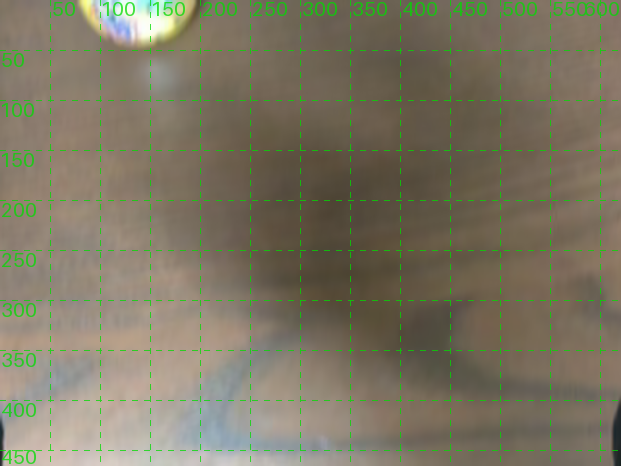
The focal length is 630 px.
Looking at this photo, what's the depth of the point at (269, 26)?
299 millimeters, roughly.
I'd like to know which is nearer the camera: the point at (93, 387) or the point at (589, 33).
The point at (93, 387) is closer.
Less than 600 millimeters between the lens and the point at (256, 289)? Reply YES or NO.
YES
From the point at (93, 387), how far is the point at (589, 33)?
It comes to 281 millimeters.
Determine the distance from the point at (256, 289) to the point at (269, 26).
Straight line: 128 millimeters.
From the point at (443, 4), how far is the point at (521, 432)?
About 200 millimeters apart.
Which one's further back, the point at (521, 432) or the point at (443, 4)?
The point at (443, 4) is more distant.
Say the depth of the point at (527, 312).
It's about 271 millimeters away.
